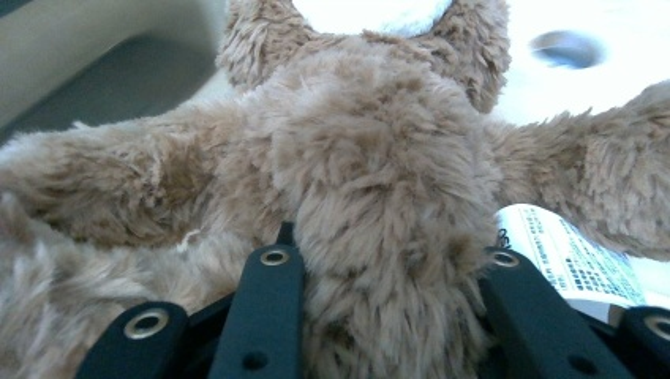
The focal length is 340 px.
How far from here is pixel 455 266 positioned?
0.07 m

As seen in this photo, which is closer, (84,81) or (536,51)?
(536,51)

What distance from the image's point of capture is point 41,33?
355mm

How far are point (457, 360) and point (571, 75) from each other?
0.26 meters

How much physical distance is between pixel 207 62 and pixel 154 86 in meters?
0.05

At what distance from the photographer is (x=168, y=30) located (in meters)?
0.33

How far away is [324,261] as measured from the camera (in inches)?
2.95

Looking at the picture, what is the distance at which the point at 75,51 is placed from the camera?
13.00 inches

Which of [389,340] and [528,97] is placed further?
[528,97]

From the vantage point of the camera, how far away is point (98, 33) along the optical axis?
1.131ft

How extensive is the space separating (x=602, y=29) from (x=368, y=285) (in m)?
0.33

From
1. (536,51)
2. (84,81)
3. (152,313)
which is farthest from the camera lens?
(84,81)

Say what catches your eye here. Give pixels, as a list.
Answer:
- white label (571, 261)

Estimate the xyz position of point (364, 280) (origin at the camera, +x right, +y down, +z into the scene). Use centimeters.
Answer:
(0.6, 1.9, 7.2)

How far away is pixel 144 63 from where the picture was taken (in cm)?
30.7

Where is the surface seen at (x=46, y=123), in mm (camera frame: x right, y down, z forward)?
(-232, -53, 275)

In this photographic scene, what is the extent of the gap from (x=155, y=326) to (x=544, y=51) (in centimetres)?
31.4

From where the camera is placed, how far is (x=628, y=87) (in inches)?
9.34
